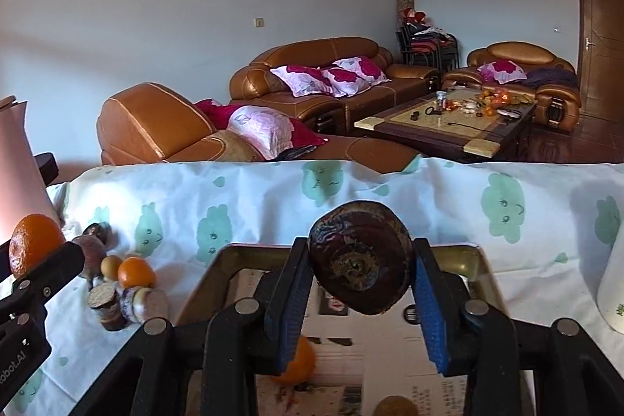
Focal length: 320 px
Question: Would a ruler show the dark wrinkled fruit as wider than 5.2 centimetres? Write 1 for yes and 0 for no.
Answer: 0

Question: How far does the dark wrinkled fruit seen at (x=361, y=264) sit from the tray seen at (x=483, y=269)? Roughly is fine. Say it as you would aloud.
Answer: Fourteen centimetres

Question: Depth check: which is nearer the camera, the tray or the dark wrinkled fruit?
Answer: The dark wrinkled fruit

